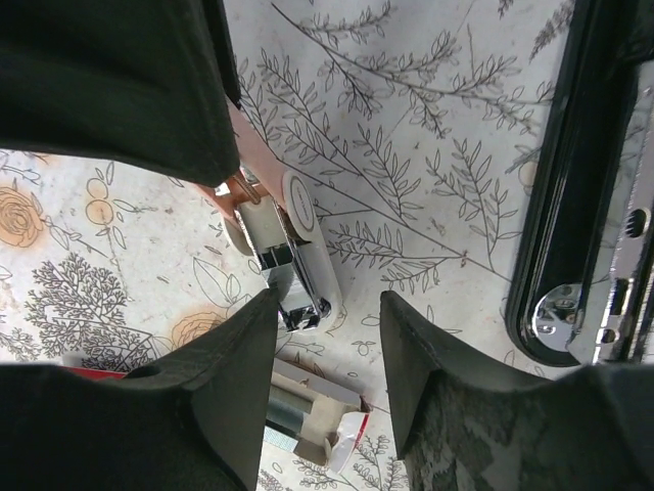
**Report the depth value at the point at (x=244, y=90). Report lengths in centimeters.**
15.1

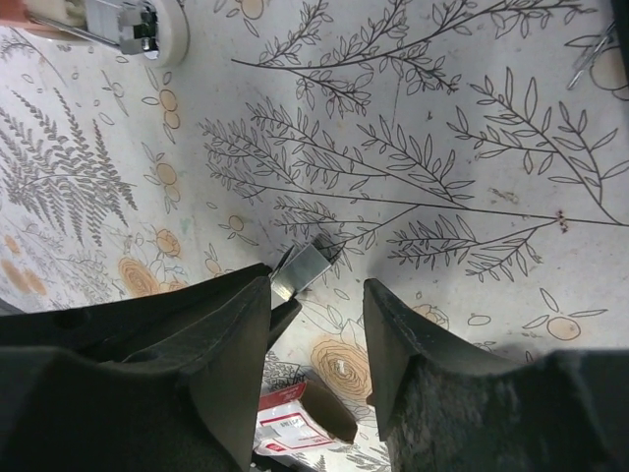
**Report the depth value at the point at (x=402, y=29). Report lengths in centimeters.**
10.4

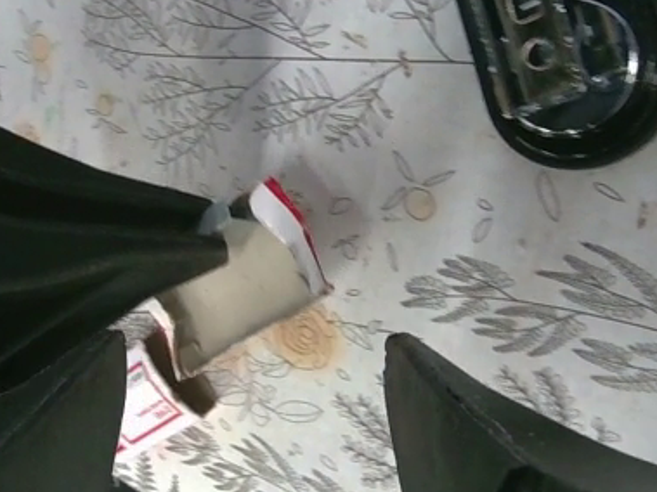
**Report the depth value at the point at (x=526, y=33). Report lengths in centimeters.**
13.8

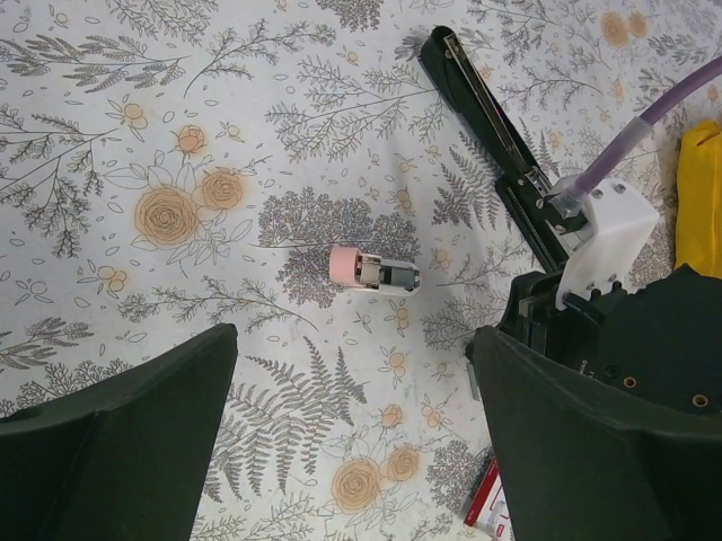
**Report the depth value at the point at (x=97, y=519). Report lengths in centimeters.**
7.3

